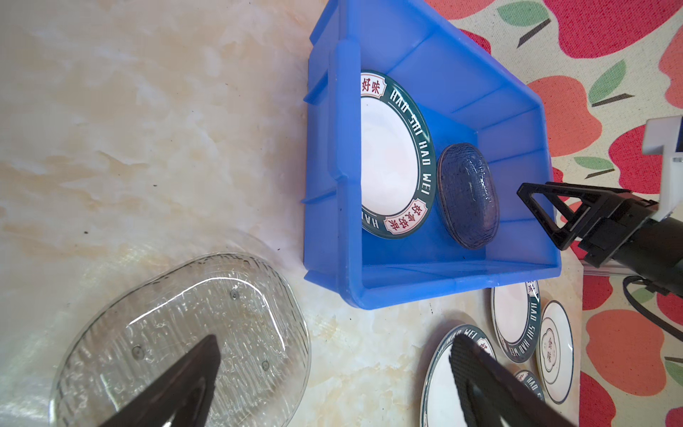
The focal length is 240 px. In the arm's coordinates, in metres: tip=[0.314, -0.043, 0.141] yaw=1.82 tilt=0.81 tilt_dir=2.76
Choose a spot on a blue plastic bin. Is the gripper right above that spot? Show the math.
Blue plastic bin: at (395, 37)
Going straight down, the gripper lands at: (253, 295)
Gap right in the picture ~ 0.120 m
Gap up in the picture ~ 0.243 m
Picture right, in the arm's axes = (cos(yaw), sin(yaw)) = (cos(1.82), sin(1.82)) = (-0.247, 0.969)
Picture up, in the arm's axes = (-sin(yaw), cos(yaw)) = (-0.969, -0.247)
Move = gap right * picture right + gap up * picture up = 0.120 * (-0.247, 0.969) + 0.243 * (-0.969, -0.247) = (-0.265, 0.056) m
New position = tip + move = (0.314, -0.043) + (-0.265, 0.056) = (0.049, 0.013) m
Length of the move = sqrt((-0.265)**2 + 0.056**2) = 0.271 m
Lined up (within 0.02 m)? 0.271 >= 0.02, so no
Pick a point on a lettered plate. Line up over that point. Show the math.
Lettered plate: at (397, 148)
Going straight down, the gripper lands at: (253, 295)
Gap right in the picture ~ 0.165 m
Gap up in the picture ~ 0.153 m
Picture right, in the arm's axes = (cos(yaw), sin(yaw)) = (cos(1.82), sin(1.82)) = (-0.247, 0.969)
Picture up, in the arm's axes = (-sin(yaw), cos(yaw)) = (-0.969, -0.247)
Move = gap right * picture right + gap up * picture up = 0.165 * (-0.247, 0.969) + 0.153 * (-0.969, -0.247) = (-0.189, 0.122) m
New position = tip + move = (0.314, -0.043) + (-0.189, 0.122) = (0.125, 0.079) m
Length of the move = sqrt((-0.189)**2 + 0.122**2) = 0.225 m
Lined up to begin with (within 0.02 m)? 0.225 >= 0.02, so no
